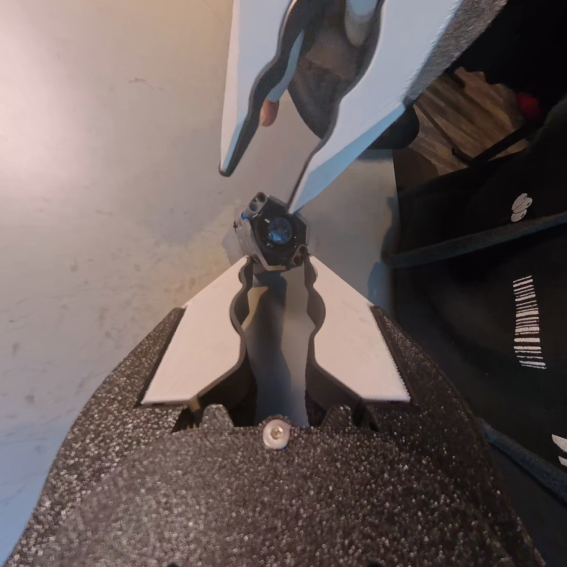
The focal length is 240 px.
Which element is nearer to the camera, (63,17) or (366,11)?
(366,11)

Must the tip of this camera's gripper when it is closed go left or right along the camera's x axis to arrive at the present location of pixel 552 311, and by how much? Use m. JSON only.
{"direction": "right", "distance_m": 0.139}

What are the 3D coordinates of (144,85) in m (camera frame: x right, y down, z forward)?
(-0.099, -0.141, 0.169)

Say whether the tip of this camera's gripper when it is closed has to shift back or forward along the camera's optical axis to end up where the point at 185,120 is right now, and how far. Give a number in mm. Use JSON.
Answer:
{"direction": "forward", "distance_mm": 24}

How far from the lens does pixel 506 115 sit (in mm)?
2889

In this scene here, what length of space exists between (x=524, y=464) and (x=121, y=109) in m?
0.308

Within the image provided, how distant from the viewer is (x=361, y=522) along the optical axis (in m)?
0.041

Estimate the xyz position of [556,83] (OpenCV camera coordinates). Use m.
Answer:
(0.226, -0.165, 0.197)

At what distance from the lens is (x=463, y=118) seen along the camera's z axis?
2.330m

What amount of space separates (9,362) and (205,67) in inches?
9.45

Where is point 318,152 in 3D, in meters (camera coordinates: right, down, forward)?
(0.015, -0.057, 0.104)

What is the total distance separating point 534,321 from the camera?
128 millimetres

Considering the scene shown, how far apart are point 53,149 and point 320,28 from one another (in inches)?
6.17

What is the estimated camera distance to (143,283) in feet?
0.444

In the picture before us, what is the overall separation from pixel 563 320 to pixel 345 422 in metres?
0.139

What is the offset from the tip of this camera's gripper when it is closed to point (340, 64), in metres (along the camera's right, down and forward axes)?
(0.032, -0.109, -0.018)

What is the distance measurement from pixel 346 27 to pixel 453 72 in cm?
357.0

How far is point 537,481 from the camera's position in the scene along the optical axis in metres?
0.117

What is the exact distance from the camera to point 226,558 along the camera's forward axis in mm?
37

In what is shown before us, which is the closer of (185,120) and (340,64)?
(340,64)

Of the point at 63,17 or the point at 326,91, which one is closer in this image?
the point at 63,17

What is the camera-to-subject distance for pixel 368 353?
76mm

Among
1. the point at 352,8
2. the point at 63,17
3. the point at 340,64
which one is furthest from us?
the point at 63,17

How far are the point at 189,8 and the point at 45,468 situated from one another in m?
0.336

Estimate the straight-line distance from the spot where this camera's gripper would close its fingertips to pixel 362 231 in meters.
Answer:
0.111

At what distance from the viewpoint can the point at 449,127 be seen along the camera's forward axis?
2.152m

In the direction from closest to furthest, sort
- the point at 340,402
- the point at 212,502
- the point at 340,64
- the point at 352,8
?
the point at 212,502, the point at 340,402, the point at 352,8, the point at 340,64
